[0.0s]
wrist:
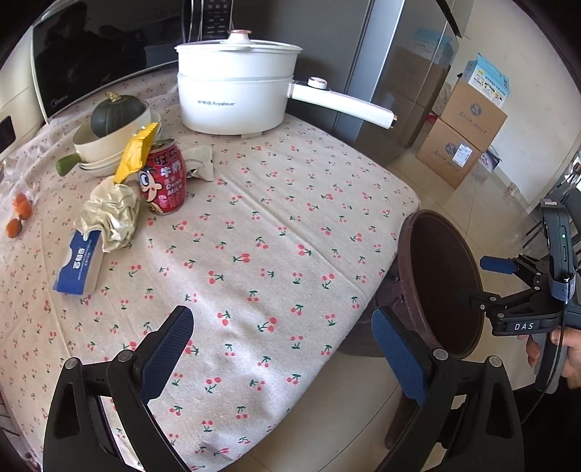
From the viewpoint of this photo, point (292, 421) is 0.373 m away.
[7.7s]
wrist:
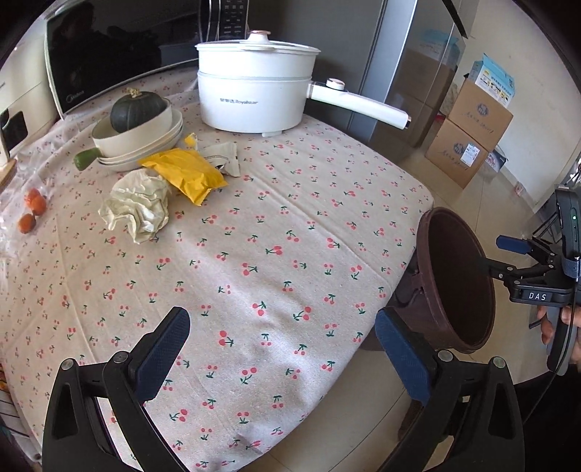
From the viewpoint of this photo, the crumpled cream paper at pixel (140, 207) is 0.205 m away.
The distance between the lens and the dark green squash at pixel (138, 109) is 0.241 m.
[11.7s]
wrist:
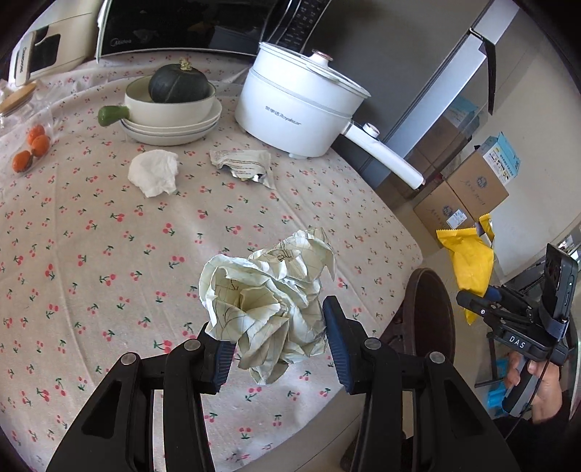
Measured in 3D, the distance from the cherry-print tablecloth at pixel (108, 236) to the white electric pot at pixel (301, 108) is 0.322 m.
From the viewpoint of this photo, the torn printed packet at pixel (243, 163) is 0.295 m away.
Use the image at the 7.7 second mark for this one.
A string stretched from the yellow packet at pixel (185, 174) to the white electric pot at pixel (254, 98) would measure 0.180 m.
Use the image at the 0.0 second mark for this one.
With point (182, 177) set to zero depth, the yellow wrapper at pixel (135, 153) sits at -0.061 m.
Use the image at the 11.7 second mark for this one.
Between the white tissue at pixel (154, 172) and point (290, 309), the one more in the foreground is point (290, 309).
